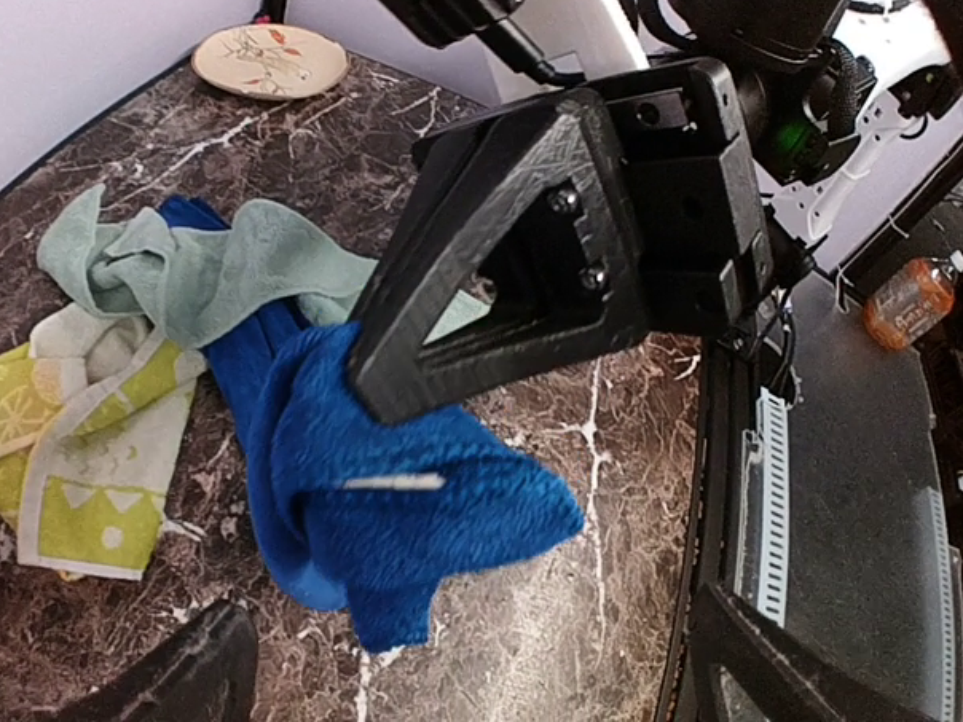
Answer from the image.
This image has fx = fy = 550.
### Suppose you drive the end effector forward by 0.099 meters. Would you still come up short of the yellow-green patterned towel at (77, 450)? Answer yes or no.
Yes.

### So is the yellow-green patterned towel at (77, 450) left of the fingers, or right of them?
left

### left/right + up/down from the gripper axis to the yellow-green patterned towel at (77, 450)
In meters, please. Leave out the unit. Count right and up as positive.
[-0.248, -0.092]

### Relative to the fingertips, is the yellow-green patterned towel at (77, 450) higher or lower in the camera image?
Higher.

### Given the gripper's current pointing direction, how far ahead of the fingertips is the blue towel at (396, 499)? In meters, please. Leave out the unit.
0.021

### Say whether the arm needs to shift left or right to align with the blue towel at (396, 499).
left

